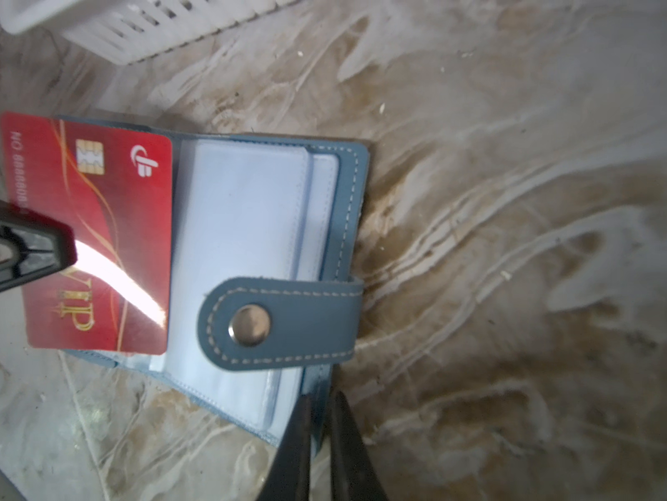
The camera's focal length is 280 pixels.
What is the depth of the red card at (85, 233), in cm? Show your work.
True span ≈ 8.6 cm
Endpoints: (84, 349), (86, 123)
Apparent span = √((86 - 84)² + (349 - 123)²) = 226 px
Distance from the camera = focal length · true span / apparent span = 280 · 8.6 / 226 = 10.7 cm
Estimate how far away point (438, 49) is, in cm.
8.8
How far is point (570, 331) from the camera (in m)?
0.074
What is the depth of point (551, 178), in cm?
7.6
